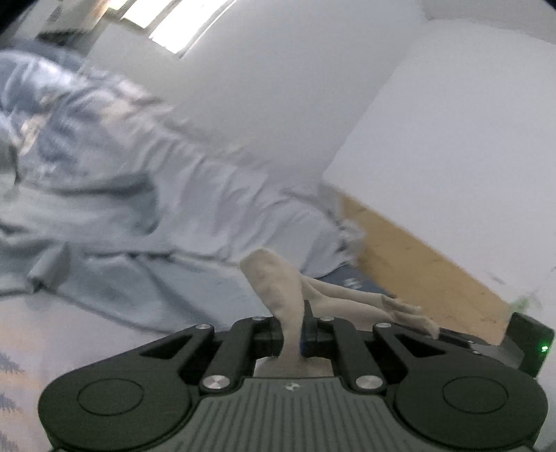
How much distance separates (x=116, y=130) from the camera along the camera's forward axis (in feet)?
1.810

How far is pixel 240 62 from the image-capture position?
104.3 cm

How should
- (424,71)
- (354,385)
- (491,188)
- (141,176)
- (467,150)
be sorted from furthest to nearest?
(424,71), (467,150), (491,188), (141,176), (354,385)

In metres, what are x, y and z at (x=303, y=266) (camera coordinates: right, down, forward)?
(0.042, 0.082, 0.920)

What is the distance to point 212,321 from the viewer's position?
36.5 centimetres

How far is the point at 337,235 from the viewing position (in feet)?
3.511

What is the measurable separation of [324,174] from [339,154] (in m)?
0.170

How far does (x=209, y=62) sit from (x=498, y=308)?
1.656m

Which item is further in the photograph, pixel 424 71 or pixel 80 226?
pixel 424 71

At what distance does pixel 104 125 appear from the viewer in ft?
1.712

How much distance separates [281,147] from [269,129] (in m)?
0.133

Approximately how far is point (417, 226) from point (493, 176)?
475 millimetres

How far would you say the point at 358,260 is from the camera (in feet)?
4.092

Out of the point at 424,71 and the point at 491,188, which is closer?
the point at 491,188

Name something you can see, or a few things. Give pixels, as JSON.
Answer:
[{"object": "tan cloth", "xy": [278, 289]}, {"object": "small green light", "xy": [544, 349]}]

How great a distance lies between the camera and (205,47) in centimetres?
91.3

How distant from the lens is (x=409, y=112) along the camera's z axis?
52.65 inches

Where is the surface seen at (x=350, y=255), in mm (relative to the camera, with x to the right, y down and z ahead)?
(252, 49, 1089)
